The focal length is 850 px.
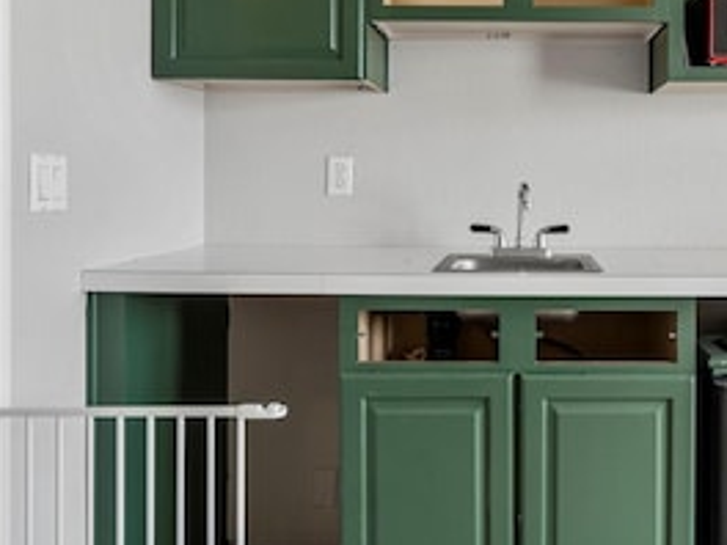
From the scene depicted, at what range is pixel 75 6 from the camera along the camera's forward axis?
1.96 m

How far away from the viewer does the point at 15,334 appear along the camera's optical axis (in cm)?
180

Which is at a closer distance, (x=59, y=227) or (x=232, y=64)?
(x=59, y=227)

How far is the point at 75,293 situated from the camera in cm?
201

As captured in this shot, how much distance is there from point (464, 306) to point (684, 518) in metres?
0.70

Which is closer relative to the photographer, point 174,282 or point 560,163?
point 174,282

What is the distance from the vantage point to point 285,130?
2675 mm

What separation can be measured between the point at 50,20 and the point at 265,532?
1.67 m

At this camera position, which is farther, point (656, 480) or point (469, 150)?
point (469, 150)

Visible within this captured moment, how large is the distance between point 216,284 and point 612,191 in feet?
4.00

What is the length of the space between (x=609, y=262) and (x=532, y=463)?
57 cm

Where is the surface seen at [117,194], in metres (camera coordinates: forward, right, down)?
(2.20, -0.57, -0.20)

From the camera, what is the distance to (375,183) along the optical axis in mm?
2639

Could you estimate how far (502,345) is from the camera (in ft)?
6.36

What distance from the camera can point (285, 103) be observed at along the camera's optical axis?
267cm

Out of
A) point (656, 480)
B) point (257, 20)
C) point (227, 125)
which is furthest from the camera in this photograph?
point (227, 125)

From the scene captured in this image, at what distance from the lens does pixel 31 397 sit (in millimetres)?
1880

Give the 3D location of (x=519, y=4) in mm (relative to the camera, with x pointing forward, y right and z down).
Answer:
(2144, 407, -706)

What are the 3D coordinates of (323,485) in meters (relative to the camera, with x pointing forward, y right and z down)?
(2.77, -0.10, 0.64)

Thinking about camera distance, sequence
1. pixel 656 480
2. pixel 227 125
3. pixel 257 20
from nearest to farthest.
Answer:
pixel 656 480
pixel 257 20
pixel 227 125

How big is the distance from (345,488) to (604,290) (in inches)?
29.2

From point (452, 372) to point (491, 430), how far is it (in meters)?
0.16

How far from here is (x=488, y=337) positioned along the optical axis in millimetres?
2158
